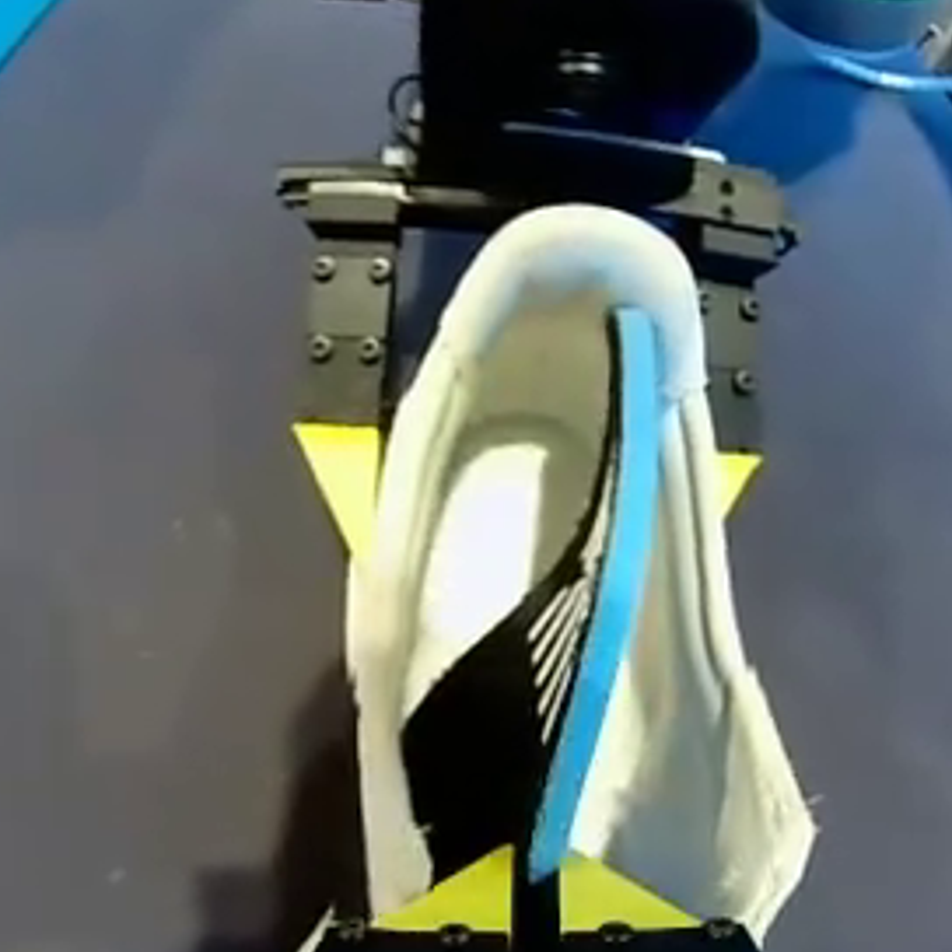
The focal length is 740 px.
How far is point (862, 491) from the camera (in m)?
0.267
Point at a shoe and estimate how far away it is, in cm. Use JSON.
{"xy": [558, 691], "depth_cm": 10.8}
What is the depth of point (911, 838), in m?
0.224
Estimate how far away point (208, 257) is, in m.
0.251
